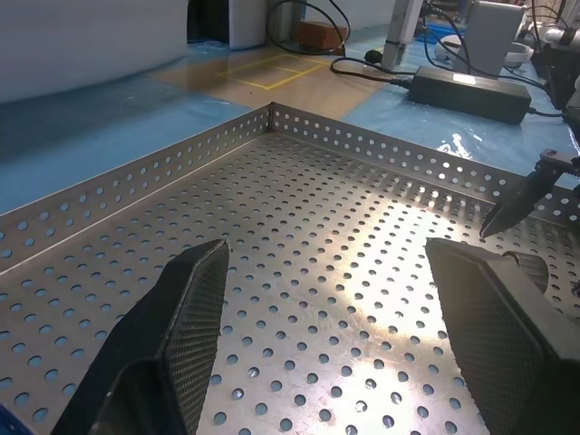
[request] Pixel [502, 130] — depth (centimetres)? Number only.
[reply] 58.6
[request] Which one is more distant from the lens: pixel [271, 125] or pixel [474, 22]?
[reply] pixel [474, 22]
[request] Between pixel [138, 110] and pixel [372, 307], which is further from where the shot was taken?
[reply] pixel [138, 110]
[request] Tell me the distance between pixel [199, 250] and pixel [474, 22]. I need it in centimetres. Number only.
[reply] 99.0
